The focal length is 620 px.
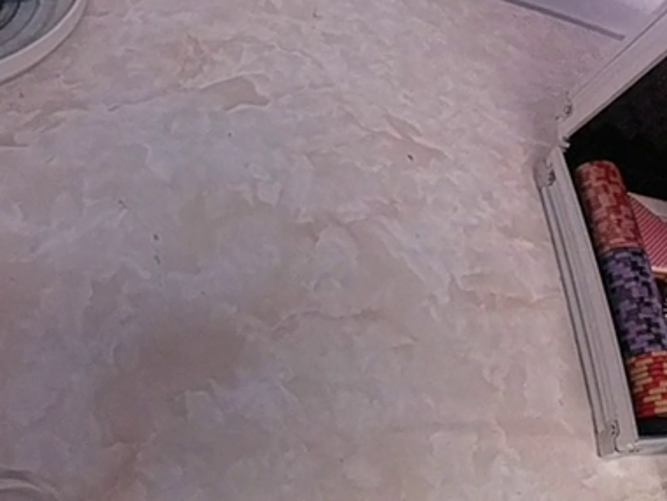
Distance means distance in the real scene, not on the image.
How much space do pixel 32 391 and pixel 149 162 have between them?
14.5 cm

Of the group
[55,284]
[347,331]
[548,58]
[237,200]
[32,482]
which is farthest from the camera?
[548,58]

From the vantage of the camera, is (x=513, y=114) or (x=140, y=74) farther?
(x=513, y=114)

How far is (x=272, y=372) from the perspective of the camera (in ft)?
0.967

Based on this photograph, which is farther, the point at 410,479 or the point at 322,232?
the point at 322,232

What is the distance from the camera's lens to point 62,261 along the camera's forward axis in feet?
0.957

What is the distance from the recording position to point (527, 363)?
340mm

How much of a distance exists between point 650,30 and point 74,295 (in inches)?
13.54

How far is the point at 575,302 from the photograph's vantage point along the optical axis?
36.4 centimetres

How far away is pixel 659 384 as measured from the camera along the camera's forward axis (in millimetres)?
307

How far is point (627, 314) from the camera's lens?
0.334m

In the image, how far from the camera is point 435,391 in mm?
314

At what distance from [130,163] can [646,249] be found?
33.4 cm

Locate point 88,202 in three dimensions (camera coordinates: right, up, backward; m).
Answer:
(-0.131, 0.027, -0.313)

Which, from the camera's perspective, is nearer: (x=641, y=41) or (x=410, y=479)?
(x=410, y=479)

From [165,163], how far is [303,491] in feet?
0.633

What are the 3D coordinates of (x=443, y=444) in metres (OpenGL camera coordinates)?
(0.056, -0.097, -0.299)

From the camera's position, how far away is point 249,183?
1.146ft

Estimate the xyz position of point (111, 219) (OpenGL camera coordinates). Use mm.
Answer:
(-117, 17, -313)

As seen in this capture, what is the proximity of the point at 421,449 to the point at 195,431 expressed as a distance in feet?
0.364

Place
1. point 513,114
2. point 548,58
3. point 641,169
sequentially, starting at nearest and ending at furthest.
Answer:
point 641,169
point 513,114
point 548,58

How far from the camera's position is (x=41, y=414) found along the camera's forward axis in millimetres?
251

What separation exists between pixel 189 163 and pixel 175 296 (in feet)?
0.280
